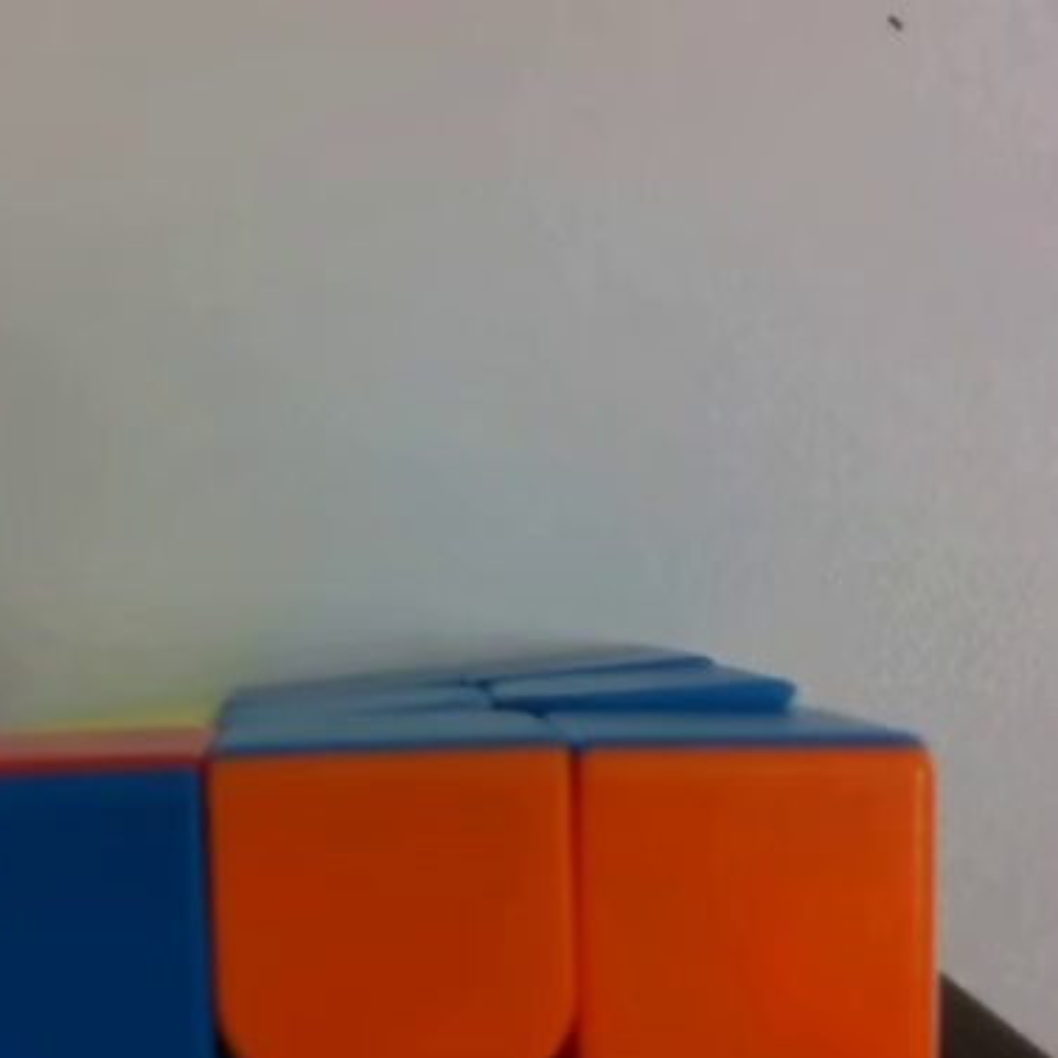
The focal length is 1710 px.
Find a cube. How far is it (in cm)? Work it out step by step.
Location: (399, 1011)
Opposite edges: (214, 931), (573, 921)
Size in the image = √((573 - 214)² + (931 - 921)²) = 359 px
Physical size ≈ 1.8 cm
Distance = focal length · physical size / size in the image = 1710 · 1.8 / 359 = 8.6 cm
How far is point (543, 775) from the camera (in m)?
0.084
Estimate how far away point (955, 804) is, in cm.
14.3
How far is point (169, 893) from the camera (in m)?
0.085
